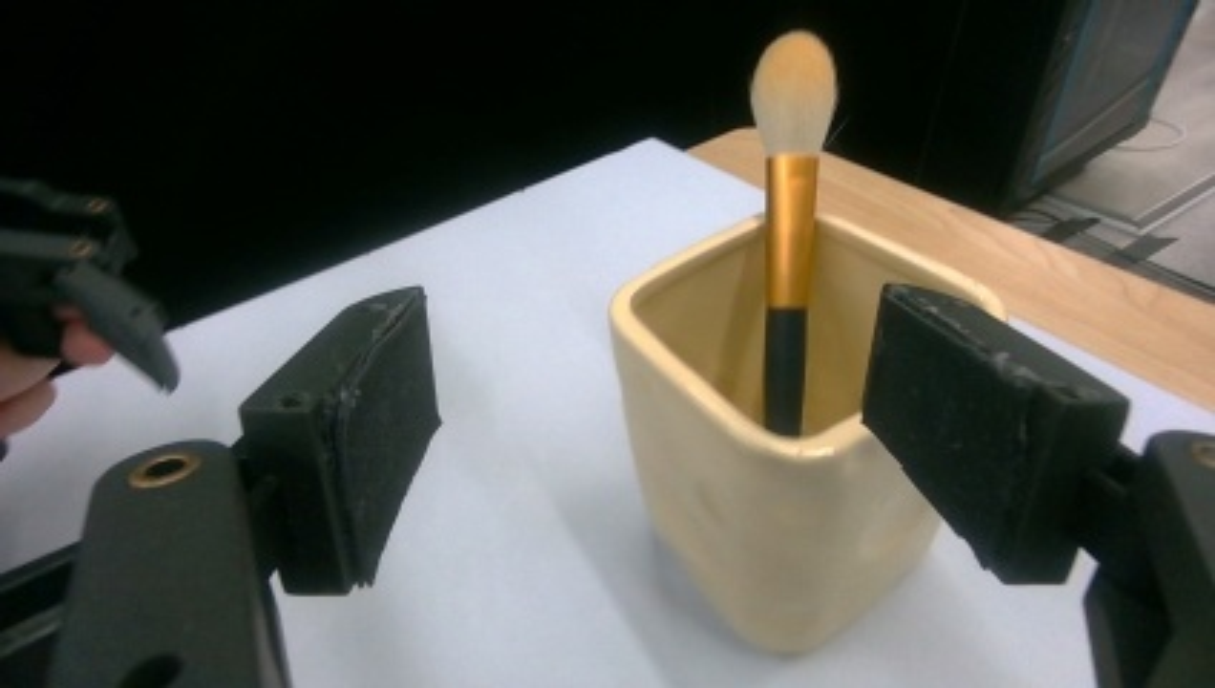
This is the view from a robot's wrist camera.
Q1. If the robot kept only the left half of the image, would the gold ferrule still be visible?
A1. no

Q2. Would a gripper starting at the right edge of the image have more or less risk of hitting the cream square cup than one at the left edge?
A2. more

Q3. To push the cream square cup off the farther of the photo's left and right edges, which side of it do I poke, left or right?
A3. right

